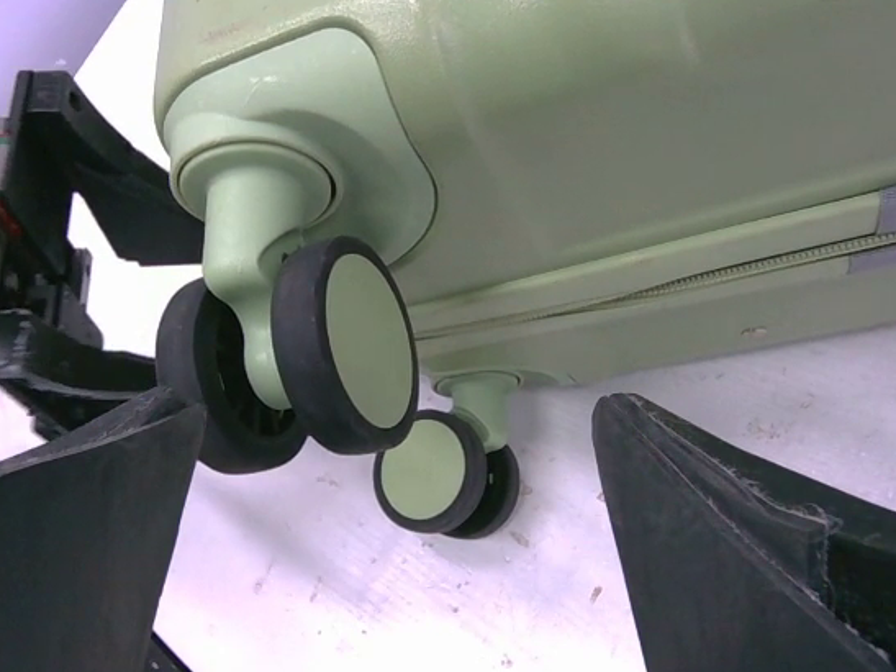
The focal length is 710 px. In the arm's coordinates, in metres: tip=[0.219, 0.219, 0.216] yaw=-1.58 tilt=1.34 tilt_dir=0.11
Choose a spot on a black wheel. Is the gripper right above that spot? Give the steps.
Black wheel: at (256, 436)
Spot straight below the gripper: (606, 537)
Gap right in the image: about -0.045 m
Gap up in the image: about 0.002 m
Image right, in the arm's axes = (cos(yaw), sin(yaw)) = (cos(-1.58), sin(-1.58)) = (-0.009, -1.000)
Image up, in the arm's axes = (-sin(yaw), cos(yaw)) = (1.000, -0.009)
Move = gap right * image right + gap up * image up = -0.045 * (-0.009, -1.000) + 0.002 * (1.000, -0.009) = (0.002, 0.045) m
Target = tip + move = (0.219, 0.219) + (0.002, 0.045) = (0.221, 0.264) m
Distance to move = sqrt(0.002^2 + 0.045^2) = 0.045 m
Lined up (within 0.02 m)? 0.045 >= 0.02, so no
